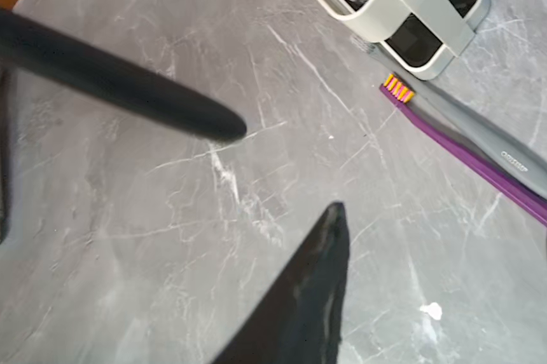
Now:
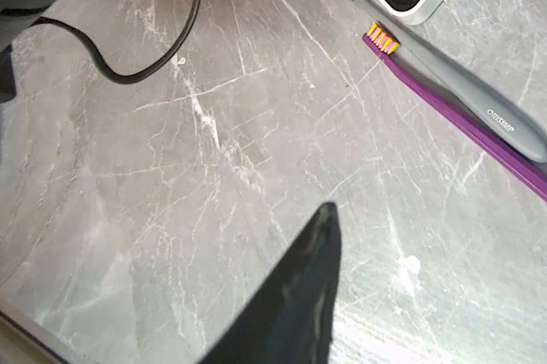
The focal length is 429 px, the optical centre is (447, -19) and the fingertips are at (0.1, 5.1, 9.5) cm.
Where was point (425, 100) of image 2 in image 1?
[441, 146]
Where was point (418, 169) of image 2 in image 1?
[436, 214]
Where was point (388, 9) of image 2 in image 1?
[405, 65]
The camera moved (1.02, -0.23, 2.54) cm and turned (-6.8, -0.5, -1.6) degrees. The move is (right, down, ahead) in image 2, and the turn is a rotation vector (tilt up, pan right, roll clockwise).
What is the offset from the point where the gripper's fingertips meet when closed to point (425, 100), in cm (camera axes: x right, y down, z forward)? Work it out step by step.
Match in image 1: (441, 146)
Lens distortion: small, but non-square pixels can throw off triangulation
Estimated depth ≈ 27.9 cm
Right of the camera ≈ -1.4 cm
Down from the camera ≈ 7.2 cm
From the fingertips = (right, down, depth) - fingertips = (-1.4, 7.2, 27.9) - (0.1, 5.1, 9.5) = (-1.5, 2.1, 18.4) cm
Between the fingers? no
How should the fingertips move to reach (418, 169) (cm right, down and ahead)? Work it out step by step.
Match in image 1: (436, 214)
Lens distortion: small, but non-square pixels can throw off triangulation
Estimated depth ≈ 26.6 cm
Right of the camera ≈ -1.8 cm
Down from the camera ≈ 10.9 cm
From the fingertips = (right, down, depth) - fingertips = (-1.8, 10.9, 26.6) - (0.1, 5.1, 9.5) = (-1.9, 5.8, 17.1) cm
Between the fingers? no
